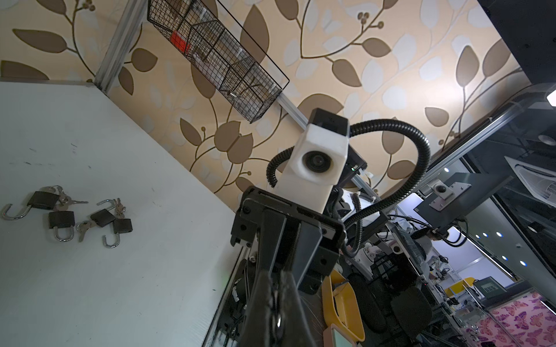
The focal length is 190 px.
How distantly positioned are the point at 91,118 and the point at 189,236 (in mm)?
429

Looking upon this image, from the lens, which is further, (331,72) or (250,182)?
(250,182)

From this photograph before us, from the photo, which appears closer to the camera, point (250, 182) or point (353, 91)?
point (353, 91)

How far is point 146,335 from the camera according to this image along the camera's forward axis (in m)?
0.348

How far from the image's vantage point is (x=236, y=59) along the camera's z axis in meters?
0.605

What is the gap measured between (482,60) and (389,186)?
0.423 meters

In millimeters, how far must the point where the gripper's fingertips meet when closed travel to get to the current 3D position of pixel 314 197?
92

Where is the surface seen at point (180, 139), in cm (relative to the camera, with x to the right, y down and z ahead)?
(-37.7, -12.4, 75.4)

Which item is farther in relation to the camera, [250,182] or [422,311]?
[422,311]

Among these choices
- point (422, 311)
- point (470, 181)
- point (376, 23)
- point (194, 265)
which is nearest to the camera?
point (194, 265)

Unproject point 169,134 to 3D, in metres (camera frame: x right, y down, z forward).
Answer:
(-0.421, -0.142, 0.752)

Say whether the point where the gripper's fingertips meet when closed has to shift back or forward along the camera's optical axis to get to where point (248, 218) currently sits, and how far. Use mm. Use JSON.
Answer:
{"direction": "forward", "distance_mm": 82}

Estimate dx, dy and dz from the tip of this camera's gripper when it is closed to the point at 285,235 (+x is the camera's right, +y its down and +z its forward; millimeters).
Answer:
(8, 1, 77)

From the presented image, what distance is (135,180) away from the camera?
1.741ft

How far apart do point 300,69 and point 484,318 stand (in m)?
3.343

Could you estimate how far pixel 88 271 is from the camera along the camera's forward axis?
1.136 ft

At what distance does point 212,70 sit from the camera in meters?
0.541

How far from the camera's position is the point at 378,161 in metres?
0.689

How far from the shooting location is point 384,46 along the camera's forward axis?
577 mm

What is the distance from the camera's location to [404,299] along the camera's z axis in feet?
7.279

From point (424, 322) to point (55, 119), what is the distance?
3.069 meters

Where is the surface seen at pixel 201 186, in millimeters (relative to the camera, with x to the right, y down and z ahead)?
(-277, 45, 710)

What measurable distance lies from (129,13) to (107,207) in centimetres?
57.1

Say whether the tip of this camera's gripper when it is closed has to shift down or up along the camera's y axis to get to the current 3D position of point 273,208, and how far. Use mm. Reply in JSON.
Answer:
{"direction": "up", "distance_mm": 23}

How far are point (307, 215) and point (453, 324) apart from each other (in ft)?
10.828

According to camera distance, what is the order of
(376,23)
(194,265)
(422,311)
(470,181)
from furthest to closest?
(422,311) → (470,181) → (376,23) → (194,265)

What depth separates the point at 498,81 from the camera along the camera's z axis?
0.568 meters
